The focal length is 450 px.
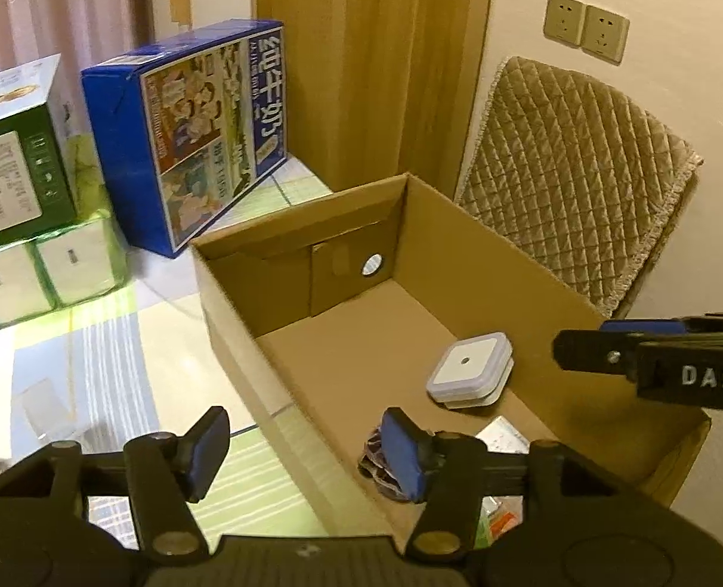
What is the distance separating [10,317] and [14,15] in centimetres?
108.1

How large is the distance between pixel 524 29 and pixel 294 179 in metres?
0.561

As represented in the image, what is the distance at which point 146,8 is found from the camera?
103.1 centimetres

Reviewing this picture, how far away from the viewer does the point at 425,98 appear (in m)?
0.833

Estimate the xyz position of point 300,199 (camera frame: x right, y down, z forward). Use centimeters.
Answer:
(-8.3, -13.1, 60.4)

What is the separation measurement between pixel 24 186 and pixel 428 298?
0.414m

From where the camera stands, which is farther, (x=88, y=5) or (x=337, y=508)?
(x=88, y=5)

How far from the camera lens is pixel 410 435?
109 mm

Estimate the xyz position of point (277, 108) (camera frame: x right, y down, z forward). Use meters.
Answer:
(-0.116, -0.270, 0.600)

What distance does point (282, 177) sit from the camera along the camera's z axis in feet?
2.109

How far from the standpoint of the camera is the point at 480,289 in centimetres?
38.8

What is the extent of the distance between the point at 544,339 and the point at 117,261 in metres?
0.424

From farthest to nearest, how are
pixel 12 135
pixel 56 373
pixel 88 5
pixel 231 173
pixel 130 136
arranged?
pixel 88 5, pixel 231 173, pixel 130 136, pixel 56 373, pixel 12 135

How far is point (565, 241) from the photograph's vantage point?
0.753 m

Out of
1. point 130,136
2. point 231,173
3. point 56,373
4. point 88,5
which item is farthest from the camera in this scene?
point 88,5

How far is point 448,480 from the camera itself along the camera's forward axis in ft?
0.267

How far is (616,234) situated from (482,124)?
0.349 m

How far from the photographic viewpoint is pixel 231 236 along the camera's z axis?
1.061ft

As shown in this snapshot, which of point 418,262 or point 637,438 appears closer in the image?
point 637,438

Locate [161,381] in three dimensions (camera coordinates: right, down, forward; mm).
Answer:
(-178, 79, 367)

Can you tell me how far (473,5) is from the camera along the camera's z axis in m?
0.744

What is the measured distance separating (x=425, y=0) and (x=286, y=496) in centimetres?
80.4
